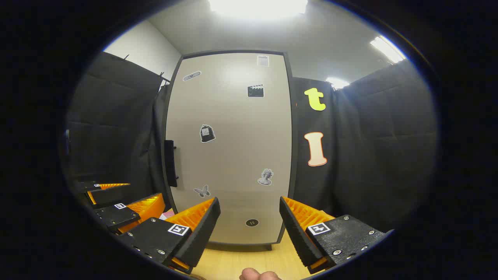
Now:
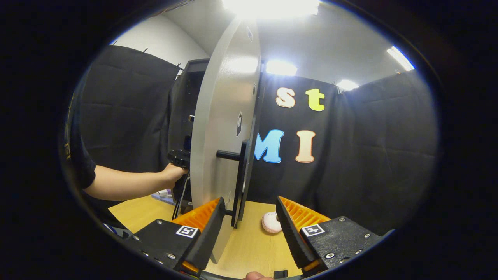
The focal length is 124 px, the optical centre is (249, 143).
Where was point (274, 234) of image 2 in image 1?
hidden
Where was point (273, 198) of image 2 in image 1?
hidden
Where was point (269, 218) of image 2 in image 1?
hidden
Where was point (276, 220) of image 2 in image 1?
hidden
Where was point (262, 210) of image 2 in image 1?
hidden
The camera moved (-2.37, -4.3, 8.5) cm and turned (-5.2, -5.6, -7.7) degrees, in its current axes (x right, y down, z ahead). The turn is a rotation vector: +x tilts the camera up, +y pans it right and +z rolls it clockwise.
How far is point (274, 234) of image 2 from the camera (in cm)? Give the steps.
In image 1: hidden, so can't triangulate
Estimated depth: about 48.4 cm
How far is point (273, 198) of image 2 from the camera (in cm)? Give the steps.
In image 1: hidden, so can't triangulate
Estimated depth: about 94.4 cm
